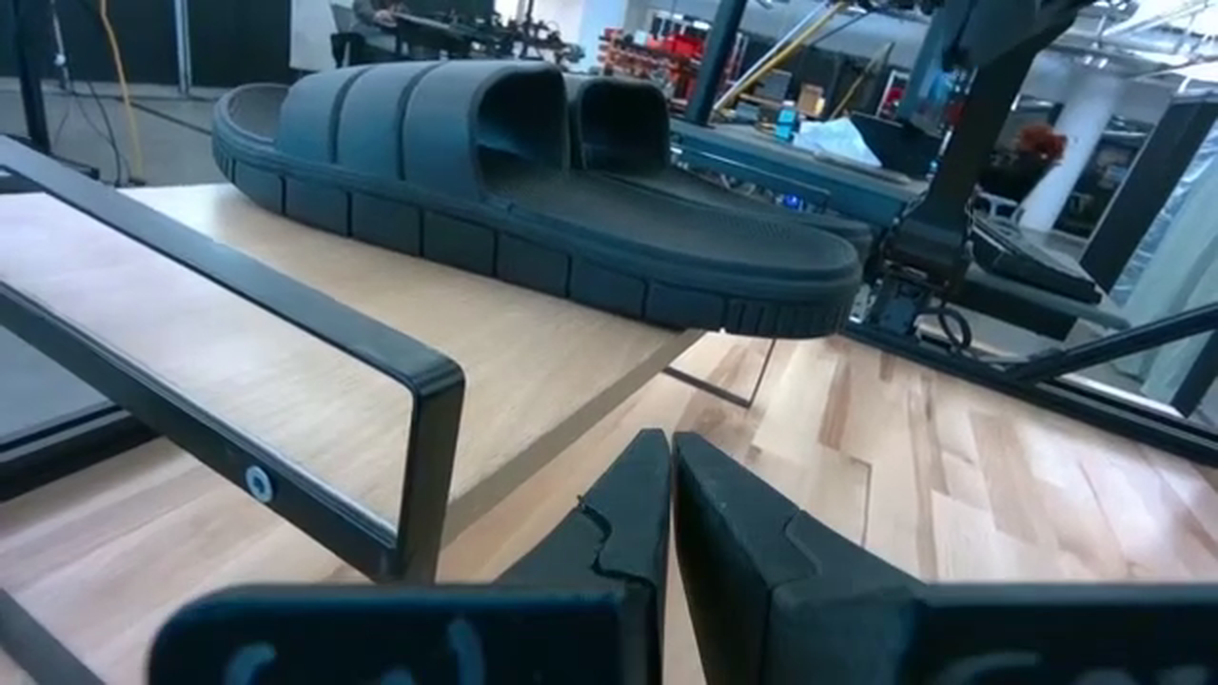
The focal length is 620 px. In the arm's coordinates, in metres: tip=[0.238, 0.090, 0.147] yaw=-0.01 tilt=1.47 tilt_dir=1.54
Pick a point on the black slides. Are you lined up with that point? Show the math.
Black slides: at (535, 172)
Going straight down, the gripper lands: below the image
Gap right in the image ≈ -0.049 m
Gap up in the image ≈ 0.188 m
Image right, in the arm's axes = (cos(yaw), sin(yaw)) = (cos(-0.01), sin(-0.01)) = (1.000, -0.010)
Image up, in the arm's axes = (-sin(yaw), cos(yaw)) = (0.010, 1.000)
Move = gap right · image right + gap up · image up = -0.049 · (1.000, -0.010) + 0.188 · (0.010, 1.000) = (-0.047, 0.188) m
Goal = tip + move = (0.238, 0.090) + (-0.047, 0.188) = (0.191, 0.278) m
Distance to move = √((-0.047)² + 0.188²) = 0.194 m
Lined up (within 0.02 m)? 0.194 ≥ 0.02, so no
